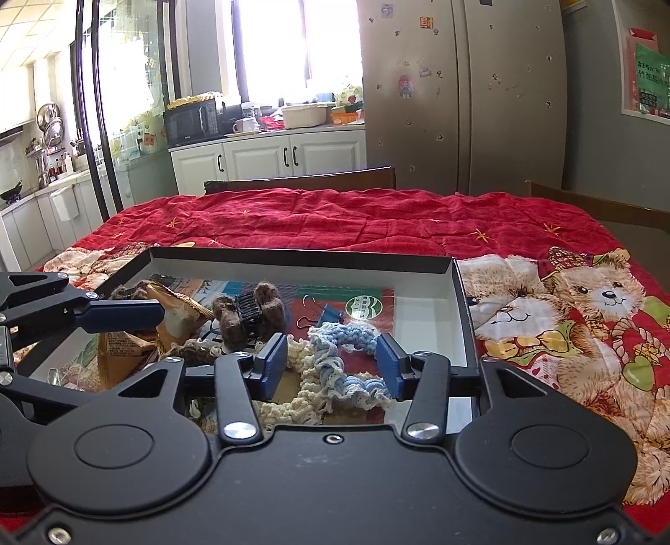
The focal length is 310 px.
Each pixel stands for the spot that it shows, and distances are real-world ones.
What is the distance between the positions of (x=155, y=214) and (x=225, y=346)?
0.420 m

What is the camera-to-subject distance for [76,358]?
0.646 ft

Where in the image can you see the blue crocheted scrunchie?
(344, 356)

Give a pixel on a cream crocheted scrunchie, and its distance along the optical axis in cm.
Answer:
(293, 403), 15.3 cm

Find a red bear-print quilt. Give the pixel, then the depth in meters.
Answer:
(344,218), 0.419 meters

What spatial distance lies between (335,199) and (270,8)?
2.105m

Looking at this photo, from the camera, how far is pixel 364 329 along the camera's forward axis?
0.199m

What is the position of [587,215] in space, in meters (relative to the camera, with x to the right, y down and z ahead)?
(0.423, -0.081, 0.386)

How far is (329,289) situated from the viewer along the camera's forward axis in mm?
266

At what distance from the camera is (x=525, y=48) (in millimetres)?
851

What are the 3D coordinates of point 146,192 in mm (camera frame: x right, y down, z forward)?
(-1263, -485, 1803)

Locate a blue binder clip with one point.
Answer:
(331, 315)

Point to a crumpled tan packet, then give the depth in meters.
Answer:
(126, 340), 0.185 meters

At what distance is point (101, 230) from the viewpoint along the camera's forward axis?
496mm

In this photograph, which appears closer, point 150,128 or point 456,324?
point 456,324

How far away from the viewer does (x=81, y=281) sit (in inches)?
13.17

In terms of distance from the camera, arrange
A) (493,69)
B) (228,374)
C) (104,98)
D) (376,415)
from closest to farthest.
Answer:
(228,374), (376,415), (493,69), (104,98)

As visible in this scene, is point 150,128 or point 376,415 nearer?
point 376,415

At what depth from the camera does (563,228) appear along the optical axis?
0.339 meters

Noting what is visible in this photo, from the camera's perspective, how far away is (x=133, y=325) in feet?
0.495

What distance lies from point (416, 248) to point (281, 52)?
2.116 metres

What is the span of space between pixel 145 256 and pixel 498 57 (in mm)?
1337
